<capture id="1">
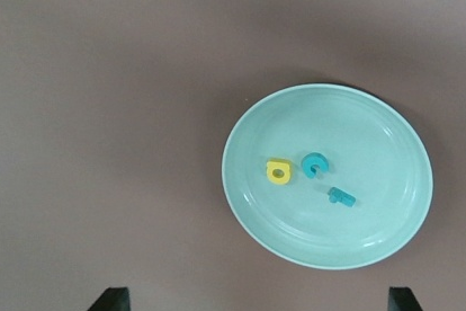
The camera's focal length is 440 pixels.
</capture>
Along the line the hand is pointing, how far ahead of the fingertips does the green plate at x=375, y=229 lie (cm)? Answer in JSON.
{"value_cm": 26.7}
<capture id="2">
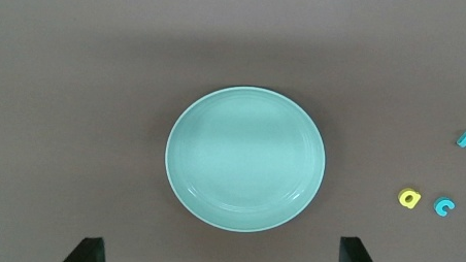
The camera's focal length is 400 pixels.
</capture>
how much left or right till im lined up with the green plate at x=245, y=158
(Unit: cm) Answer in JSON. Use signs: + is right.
{"right_cm": 0.6}
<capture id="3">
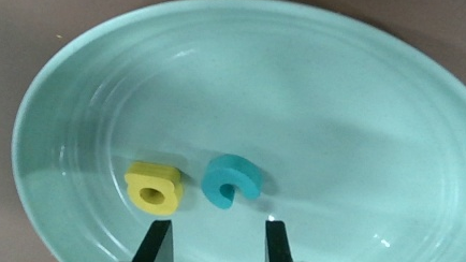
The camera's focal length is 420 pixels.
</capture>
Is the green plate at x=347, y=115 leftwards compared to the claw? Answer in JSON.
{"value": false}
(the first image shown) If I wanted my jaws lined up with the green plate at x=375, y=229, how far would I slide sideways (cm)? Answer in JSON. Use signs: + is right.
{"right_cm": 9.7}
